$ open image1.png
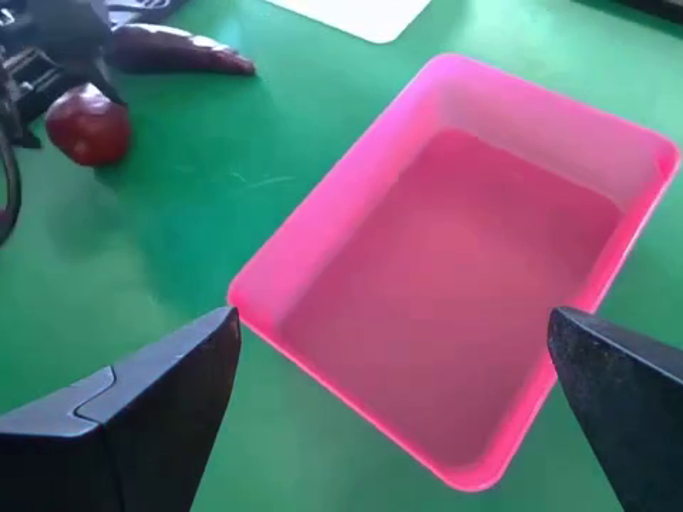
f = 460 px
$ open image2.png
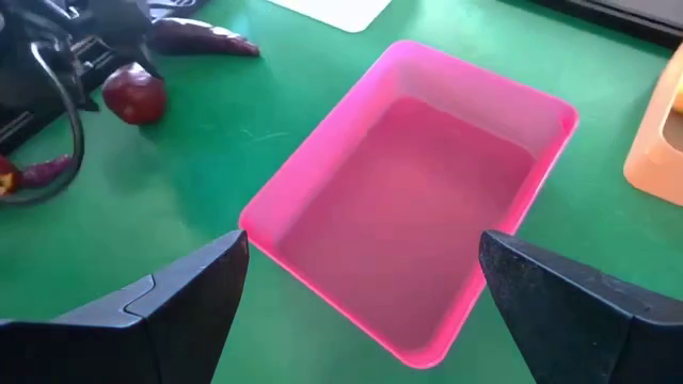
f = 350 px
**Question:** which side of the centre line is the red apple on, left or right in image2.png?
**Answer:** Left.

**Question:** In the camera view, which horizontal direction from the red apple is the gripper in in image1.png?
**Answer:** Right.

